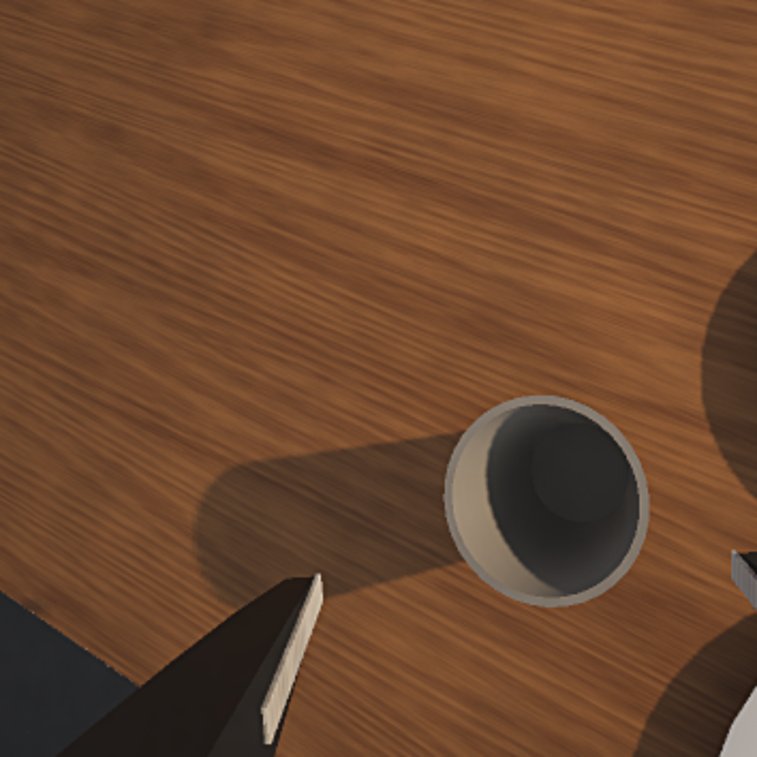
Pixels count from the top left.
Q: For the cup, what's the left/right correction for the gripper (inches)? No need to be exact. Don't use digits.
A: right by one inch
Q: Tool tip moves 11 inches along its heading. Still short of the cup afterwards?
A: no
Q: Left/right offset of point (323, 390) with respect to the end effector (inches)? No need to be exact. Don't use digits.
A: left by three inches
